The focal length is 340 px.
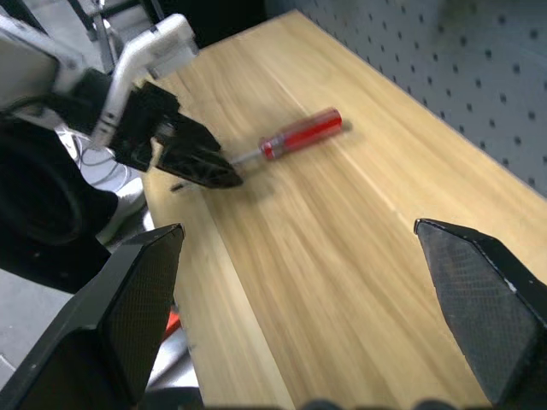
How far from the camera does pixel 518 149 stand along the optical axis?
0.259 metres

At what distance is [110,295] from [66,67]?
234 millimetres

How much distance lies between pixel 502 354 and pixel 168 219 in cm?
29.1

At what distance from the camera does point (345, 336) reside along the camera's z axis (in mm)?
229

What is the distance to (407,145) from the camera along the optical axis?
0.316m

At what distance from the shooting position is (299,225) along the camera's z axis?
0.947ft

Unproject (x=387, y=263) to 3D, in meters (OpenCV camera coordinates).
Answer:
(0.088, 0.044, 0.251)

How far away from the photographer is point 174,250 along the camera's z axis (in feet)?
0.322

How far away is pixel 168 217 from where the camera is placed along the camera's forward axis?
320mm

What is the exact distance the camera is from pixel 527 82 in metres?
0.230

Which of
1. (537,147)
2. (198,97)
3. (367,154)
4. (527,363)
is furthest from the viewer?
(198,97)

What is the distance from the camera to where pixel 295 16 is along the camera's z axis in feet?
1.657

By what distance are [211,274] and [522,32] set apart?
0.280 metres

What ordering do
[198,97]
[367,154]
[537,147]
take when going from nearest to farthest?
[537,147]
[367,154]
[198,97]

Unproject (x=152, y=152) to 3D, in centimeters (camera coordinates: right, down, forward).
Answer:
(-9.7, -4.4, 27.7)

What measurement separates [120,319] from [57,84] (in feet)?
0.769

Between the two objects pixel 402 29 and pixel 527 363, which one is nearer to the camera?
pixel 527 363

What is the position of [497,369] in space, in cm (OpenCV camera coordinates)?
(4.6, 3.4, 6.8)

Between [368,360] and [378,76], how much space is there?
0.307 m

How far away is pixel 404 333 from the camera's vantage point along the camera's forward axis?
8.77 inches

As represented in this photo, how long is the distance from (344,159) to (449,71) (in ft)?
0.385

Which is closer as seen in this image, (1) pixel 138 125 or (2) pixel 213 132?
(1) pixel 138 125

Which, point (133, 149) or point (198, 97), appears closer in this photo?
point (133, 149)
